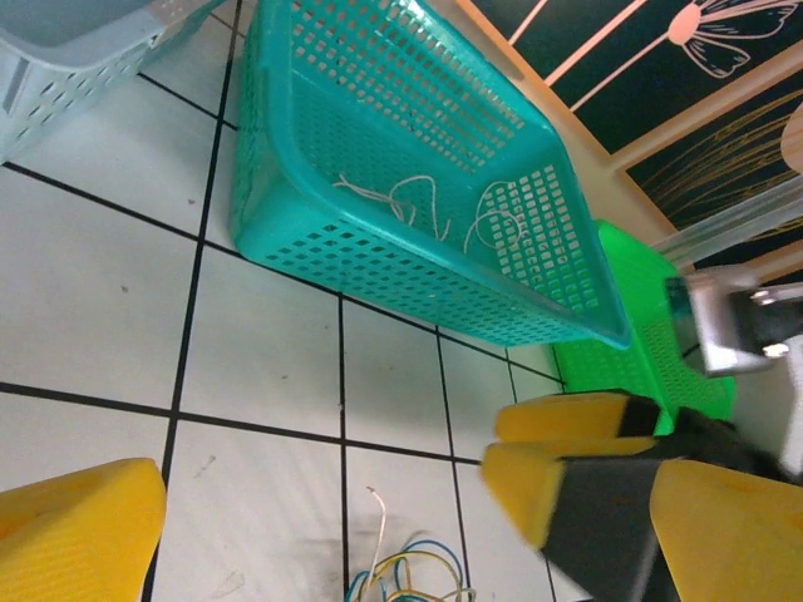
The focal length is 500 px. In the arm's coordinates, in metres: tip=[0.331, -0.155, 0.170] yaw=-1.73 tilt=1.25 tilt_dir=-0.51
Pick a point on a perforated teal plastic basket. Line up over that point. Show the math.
Perforated teal plastic basket: at (377, 270)
Going straight down, the gripper lands at: (100, 573)
Gap right in the picture: about 0.080 m
Gap up in the picture: about 0.161 m
Picture right, in the arm's axes = (cos(yaw), sin(yaw)) = (cos(-1.73), sin(-1.73)) = (-0.159, -0.987)
Picture up, in the arm's axes = (-sin(yaw), cos(yaw)) = (0.987, -0.159)
Move = gap right * picture right + gap up * picture up = 0.080 * (-0.159, -0.987) + 0.161 * (0.987, -0.159) = (0.146, -0.105) m
Target = tip + move = (0.331, -0.155) + (0.146, -0.105) = (0.477, -0.260) m
Distance to move = sqrt(0.146^2 + (-0.105)^2) = 0.180 m
Lined up before the move (within 0.02 m)? 0.180 >= 0.02, so no
